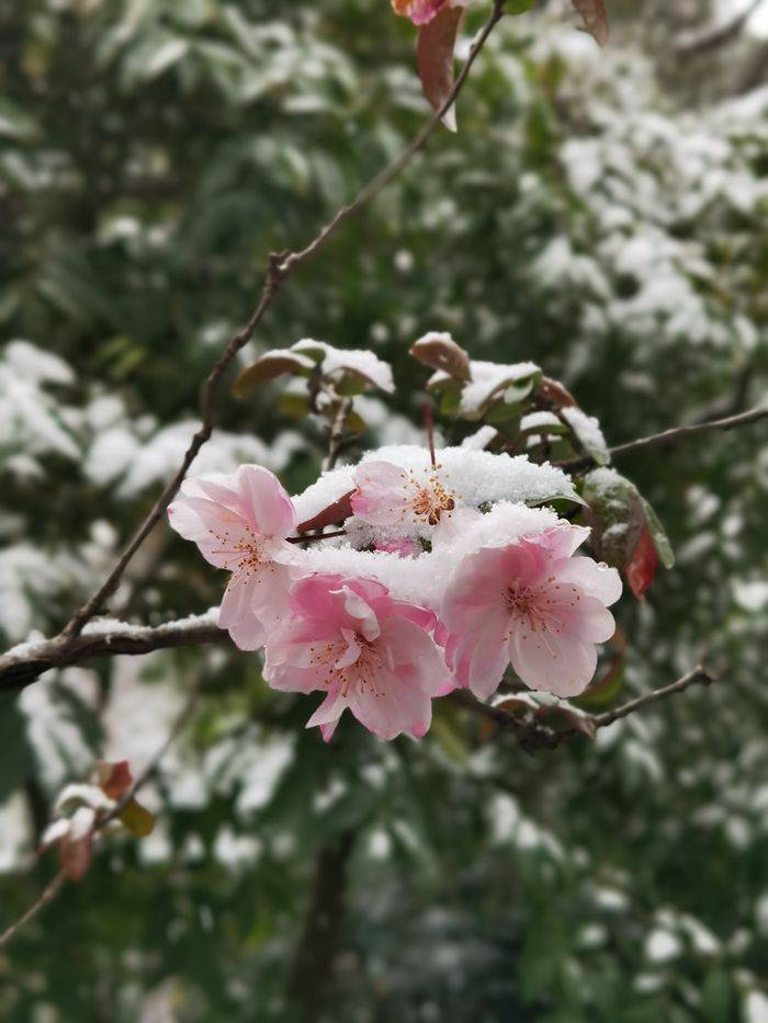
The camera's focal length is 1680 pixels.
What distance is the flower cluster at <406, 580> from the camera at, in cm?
The camera is 36.2 centimeters from the flower cluster at <406, 580>.
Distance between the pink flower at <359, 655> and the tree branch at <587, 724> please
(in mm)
Roughly 71 millimeters in a straight line.
